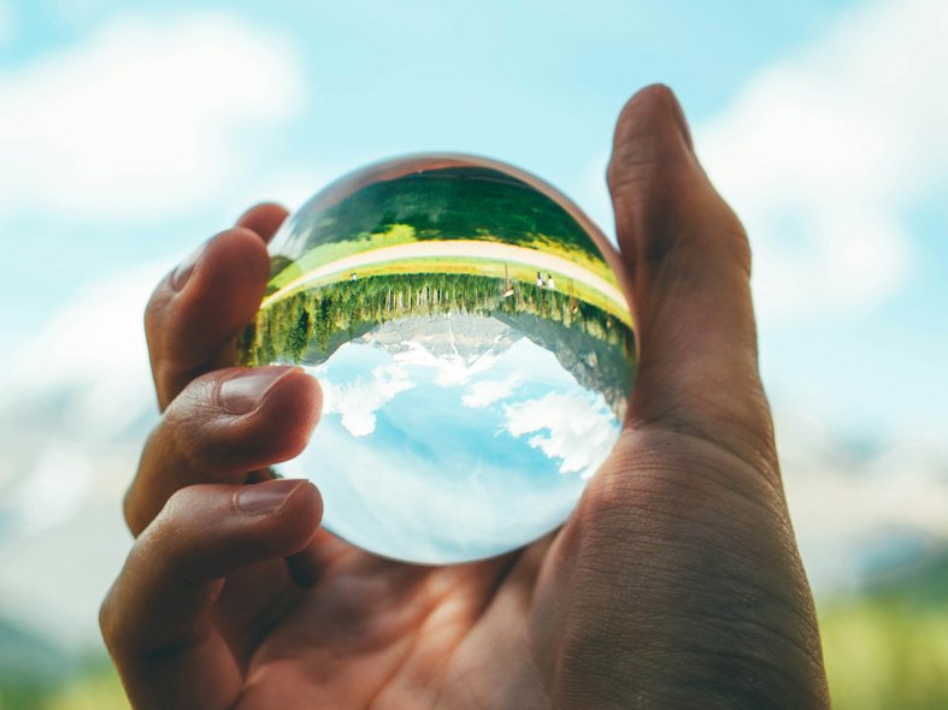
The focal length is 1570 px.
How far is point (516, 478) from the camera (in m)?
0.287
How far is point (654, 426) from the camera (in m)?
0.308
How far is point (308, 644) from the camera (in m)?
0.331
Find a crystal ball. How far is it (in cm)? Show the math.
Position in the image: (447, 354)
Opposite edges: (411, 159), (487, 556)
Size in the image = √((487 − 411)² + (556 − 159)²) = 404 px
Physical size ≈ 7.3 cm
Depth = focal length × physical size / size in the image = 1570 × 7.3 / 404 = 28.4 cm
